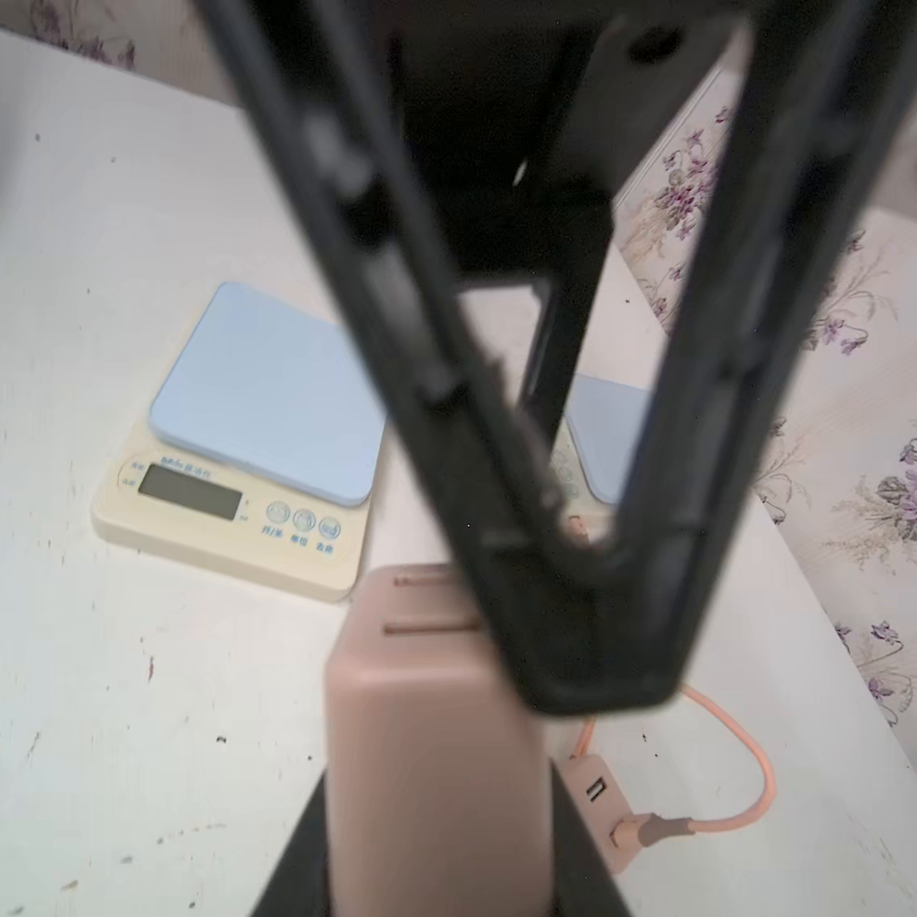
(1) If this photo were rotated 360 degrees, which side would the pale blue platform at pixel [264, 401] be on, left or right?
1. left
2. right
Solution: 1.
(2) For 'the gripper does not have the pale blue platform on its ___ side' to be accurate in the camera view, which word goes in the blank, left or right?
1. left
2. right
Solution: 2.
